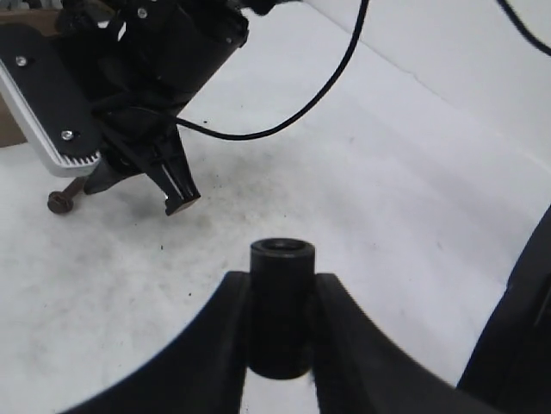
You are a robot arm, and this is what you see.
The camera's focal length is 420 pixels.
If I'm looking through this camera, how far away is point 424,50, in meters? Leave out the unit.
0.77
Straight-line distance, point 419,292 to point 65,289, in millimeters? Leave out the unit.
317
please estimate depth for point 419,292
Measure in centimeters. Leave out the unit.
42
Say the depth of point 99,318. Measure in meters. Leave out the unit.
0.31
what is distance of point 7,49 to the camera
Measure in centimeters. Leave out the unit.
21
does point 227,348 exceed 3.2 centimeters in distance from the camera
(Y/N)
Y
